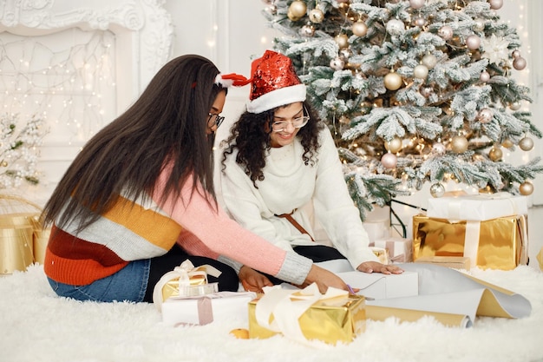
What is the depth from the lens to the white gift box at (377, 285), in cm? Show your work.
Edge pixels: (336, 274), (418, 275)
Actual size across the line of sight: about 22.8 cm
Size in the image = sqrt((418 - 336)^2 + (275 - 274)^2) = 82 px
Focal length: about 640 px
Depth = focal length * actual size / size in the image = 640 * 22.8 / 82 = 178.0 cm
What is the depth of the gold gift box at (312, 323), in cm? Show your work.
Edge pixels: (248, 323), (365, 319)
Actual size across the line of sight: about 25.5 cm
Size in the image = sqrt((365 - 248)^2 + (323 - 319)^2) = 117 px
Depth = focal length * actual size / size in the image = 640 * 25.5 / 117 = 139.5 cm
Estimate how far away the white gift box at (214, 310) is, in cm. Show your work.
Edge pixels: (161, 305), (254, 298)
Actual size across the line of sight: about 23.9 cm
Size in the image = sqrt((254 - 161)^2 + (305 - 298)^2) = 93 px
Depth = focal length * actual size / size in the image = 640 * 23.9 / 93 = 164.5 cm
